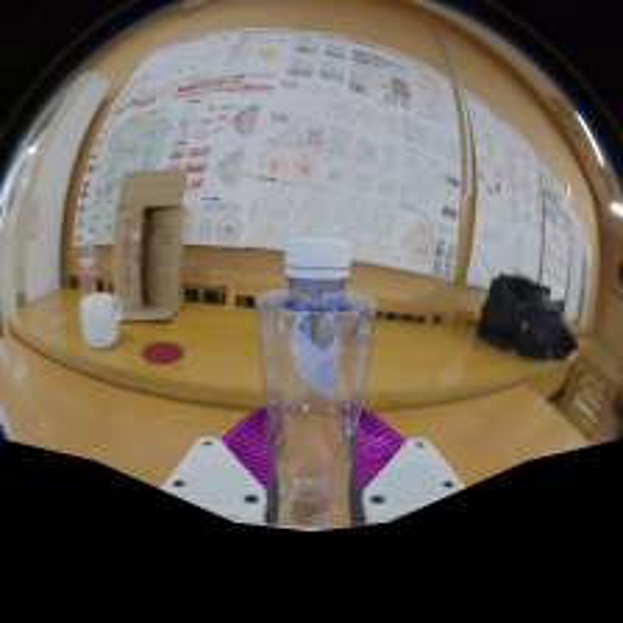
camera distance: point (482, 190) less than point (123, 399)? Reply YES or NO.
NO.
Of point (335, 235) and point (215, 354), is the latter farther from the camera? Reply YES or NO.
NO.
please estimate depth for point (482, 382)
18.3 inches.
Which of the two, point (176, 304) or point (371, 165), is further from the camera?
Point (371, 165).
So how far is point (482, 190) from point (123, 399)?
57.2 inches.
Give the 3D distance separating point (176, 304) and point (482, 382).
33.2 inches.
